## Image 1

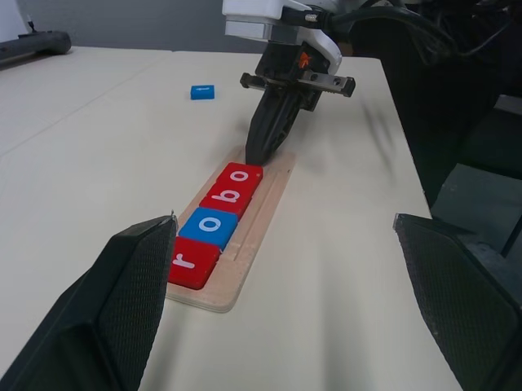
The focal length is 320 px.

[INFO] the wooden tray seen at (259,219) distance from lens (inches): 9.8
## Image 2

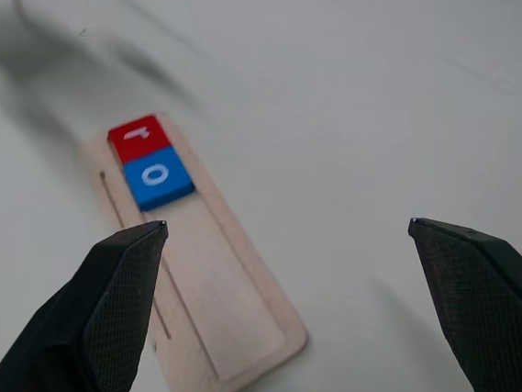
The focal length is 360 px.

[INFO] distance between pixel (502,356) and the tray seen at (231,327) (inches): 4.3
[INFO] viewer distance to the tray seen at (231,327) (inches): 6.1
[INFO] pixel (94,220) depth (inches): 7.6
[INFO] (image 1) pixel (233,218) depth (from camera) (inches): 9.3
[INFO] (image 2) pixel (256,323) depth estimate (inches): 6.2
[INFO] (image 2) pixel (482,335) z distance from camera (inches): 2.8
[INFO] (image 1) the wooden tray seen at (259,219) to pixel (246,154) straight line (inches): 3.4
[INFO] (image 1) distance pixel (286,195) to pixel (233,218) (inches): 2.4
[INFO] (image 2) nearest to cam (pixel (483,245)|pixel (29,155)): pixel (483,245)
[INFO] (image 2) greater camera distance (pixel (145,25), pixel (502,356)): pixel (145,25)
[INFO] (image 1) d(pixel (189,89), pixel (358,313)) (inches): 16.4
